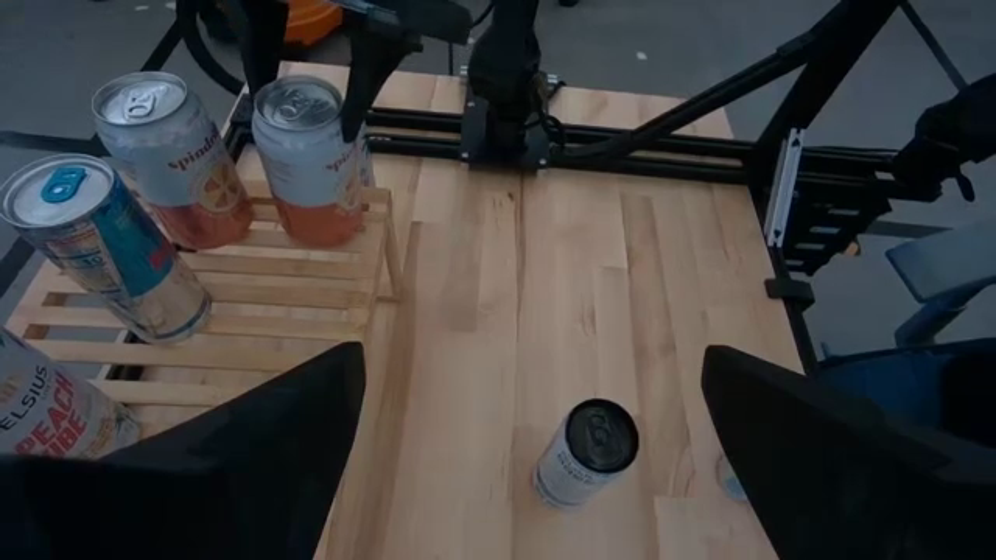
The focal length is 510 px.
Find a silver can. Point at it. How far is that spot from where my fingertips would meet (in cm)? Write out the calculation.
Where the fingertips would meet: pixel (548, 372), depth ≈ 11.0 cm
Silver can: pixel (589, 456), depth ≈ 35.2 cm
Forward = object depth - fingertip depth = 35.2 - 11.0 = 24.2 cm
Right of the fingertips ≈ 5.1 cm
Down from the fingertips ≈ 10.1 cm
Distance = √(forward² + right² + down²) = √(24.2² + 5.1² + 10.1²) = 26.7 cm
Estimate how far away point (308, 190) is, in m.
0.350
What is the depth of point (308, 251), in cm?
40.9
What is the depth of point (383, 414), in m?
0.512
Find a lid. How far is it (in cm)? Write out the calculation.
Location: (143, 95)
Opposite edges: (94, 98), (184, 98)
Size in the image = 184 - 94 = 90 px
Physical size ≈ 5.4 cm
Distance = focal length × physical size / size in the image = 510 × 5.4 / 90 = 30.6 cm
